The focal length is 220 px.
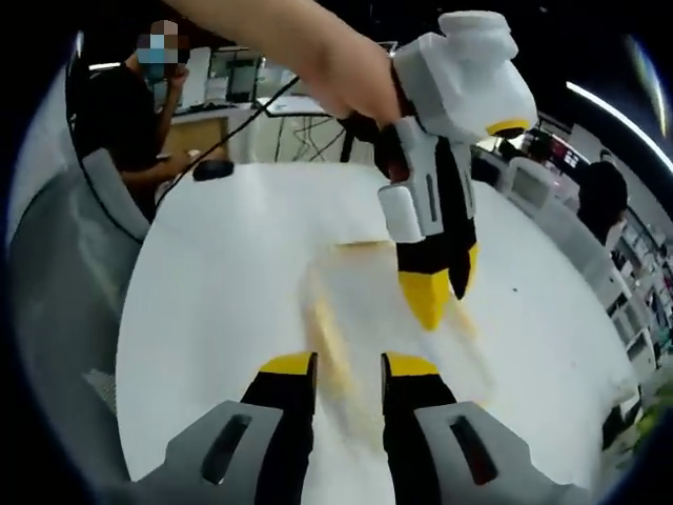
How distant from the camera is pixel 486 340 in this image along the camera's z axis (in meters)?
0.235

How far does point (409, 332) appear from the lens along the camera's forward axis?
23.0 centimetres

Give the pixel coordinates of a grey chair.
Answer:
(63, 284)

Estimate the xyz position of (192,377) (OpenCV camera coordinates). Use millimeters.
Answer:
(-137, 109, 143)

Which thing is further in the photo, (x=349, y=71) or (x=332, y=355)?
(x=332, y=355)

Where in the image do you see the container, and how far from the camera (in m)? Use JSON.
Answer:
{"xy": [363, 305], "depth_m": 0.246}

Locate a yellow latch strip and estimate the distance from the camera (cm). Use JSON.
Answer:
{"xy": [324, 342], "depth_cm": 20.4}

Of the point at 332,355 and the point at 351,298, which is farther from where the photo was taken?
the point at 351,298

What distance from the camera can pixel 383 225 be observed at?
37.7cm

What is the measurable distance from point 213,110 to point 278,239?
1.617 meters

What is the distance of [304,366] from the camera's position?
0.090 meters

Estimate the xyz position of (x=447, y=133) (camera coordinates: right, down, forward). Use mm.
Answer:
(57, -69, 102)

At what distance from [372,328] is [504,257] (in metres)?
0.370

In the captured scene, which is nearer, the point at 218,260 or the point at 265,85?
the point at 218,260

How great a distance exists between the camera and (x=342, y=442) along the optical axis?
13.5 cm

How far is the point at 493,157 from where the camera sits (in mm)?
3496

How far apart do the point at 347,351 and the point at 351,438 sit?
0.085 m

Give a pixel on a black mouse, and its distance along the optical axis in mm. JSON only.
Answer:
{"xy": [213, 167], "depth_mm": 395}

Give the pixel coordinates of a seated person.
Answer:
(116, 116)

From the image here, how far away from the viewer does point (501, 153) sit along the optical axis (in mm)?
3580

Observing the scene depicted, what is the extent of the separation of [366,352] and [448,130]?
19.8 centimetres

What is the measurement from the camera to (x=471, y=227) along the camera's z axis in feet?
0.504
